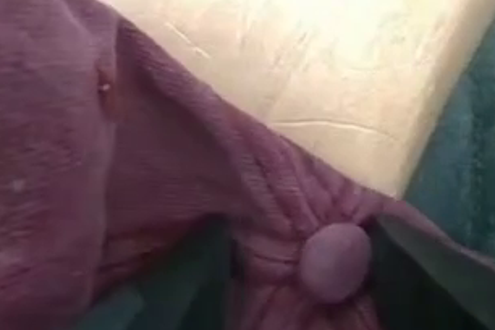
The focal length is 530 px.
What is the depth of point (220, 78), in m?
0.10
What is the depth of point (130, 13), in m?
0.10
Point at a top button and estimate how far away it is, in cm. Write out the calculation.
Pixel: (335, 262)
Edge pixels: (334, 224), (334, 303)
Apparent span = 303 - 224 = 79 px
Actual span ≈ 1.6 cm
Depth = focal length * actual span / apparent span = 530 * 1.6 / 79 = 10.7 cm
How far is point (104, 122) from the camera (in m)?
0.09
